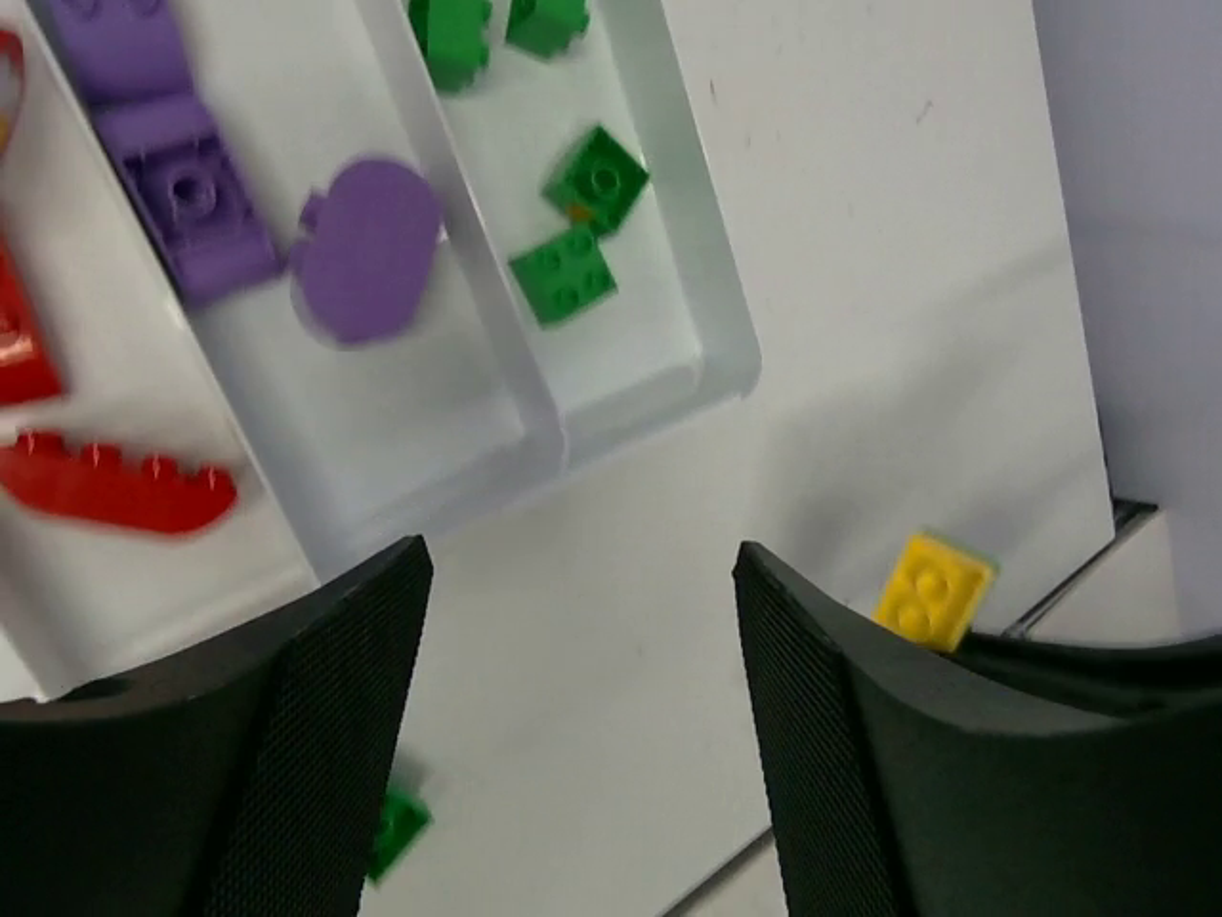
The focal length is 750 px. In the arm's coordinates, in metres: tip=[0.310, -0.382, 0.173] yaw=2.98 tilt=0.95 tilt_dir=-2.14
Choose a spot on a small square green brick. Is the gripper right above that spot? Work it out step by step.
Small square green brick: pixel (545, 27)
Going straight down, the gripper lands at: (392, 491)
Offset right in the image ≈ 0.050 m
Offset up in the image ≈ 0.178 m
Image right, in the arm's axes = (cos(yaw), sin(yaw)) = (cos(2.98), sin(2.98)) = (-0.987, 0.161)
Image up, in the arm's axes = (-sin(yaw), cos(yaw)) = (-0.161, -0.987)
Move = offset right × image right + offset up × image up = 0.050 × (-0.987, 0.161) + 0.178 × (-0.161, -0.987) = (-0.078, -0.168) m
Goal = tip + move = (0.310, -0.382) + (-0.078, -0.168) = (0.232, -0.550) m
Distance to move = √((-0.078)² + (-0.168)²) = 0.185 m
Lined up (within 0.02 m)? 0.185 ≥ 0.02, so no
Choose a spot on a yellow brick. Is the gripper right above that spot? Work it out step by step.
Yellow brick: pixel (940, 583)
Going straight down, the gripper lands at: (392, 491)
Offset right in the image ≈ 0.175 m
Offset up in the image ≈ -0.030 m
Image right, in the arm's axes = (cos(yaw), sin(yaw)) = (cos(2.98), sin(2.98)) = (-0.987, 0.161)
Image up, in the arm's axes = (-sin(yaw), cos(yaw)) = (-0.161, -0.987)
Move = offset right × image right + offset up × image up = 0.175 × (-0.987, 0.161) + (-0.030) × (-0.161, -0.987) = (-0.168, 0.058) m
Goal = tip + move = (0.310, -0.382) + (-0.168, 0.058) = (0.142, -0.324) m
Distance to move = √((-0.168)² + 0.058²) = 0.178 m
Lined up (within 0.02 m)? 0.178 ≥ 0.02, so no
